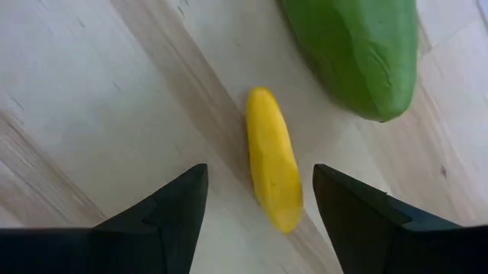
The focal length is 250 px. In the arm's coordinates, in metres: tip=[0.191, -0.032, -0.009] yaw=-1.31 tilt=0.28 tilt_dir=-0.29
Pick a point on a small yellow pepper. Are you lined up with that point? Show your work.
Small yellow pepper: pixel (272, 158)
Spot straight below the gripper: (265, 176)
Offset right in the image ≈ 0.001 m
Offset up in the image ≈ 0.010 m
Image right, in the arm's axes = (cos(yaw), sin(yaw)) = (cos(-1.31), sin(-1.31)) = (0.258, -0.966)
Image up, in the arm's axes = (-sin(yaw), cos(yaw)) = (0.966, 0.258)
Move = offset right × image right + offset up × image up = 0.001 × (0.258, -0.966) + 0.010 × (0.966, 0.258) = (0.010, 0.002) m
New position = tip + move = (0.191, -0.032) + (0.010, 0.002) = (0.201, -0.030) m
Distance to move = √(0.010² + 0.002²) = 0.010 m
Lined up (within 0.02 m)? 0.010 < 0.02, so yes
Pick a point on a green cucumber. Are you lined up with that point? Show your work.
Green cucumber: pixel (354, 52)
Spot straight below the gripper: (265, 176)
Offset right in the image ≈ 0.026 m
Offset up in the image ≈ 0.049 m
Image right, in the arm's axes = (cos(yaw), sin(yaw)) = (cos(-1.31), sin(-1.31)) = (0.258, -0.966)
Image up, in the arm's axes = (-sin(yaw), cos(yaw)) = (0.966, 0.258)
Move = offset right × image right + offset up × image up = 0.026 × (0.258, -0.966) + 0.049 × (0.966, 0.258) = (0.054, -0.012) m
New position = tip + move = (0.191, -0.032) + (0.054, -0.012) = (0.245, -0.044) m
Distance to move = √(0.054² + (-0.012)²) = 0.055 m
Lined up (within 0.02 m)? 0.055 ≥ 0.02, so no
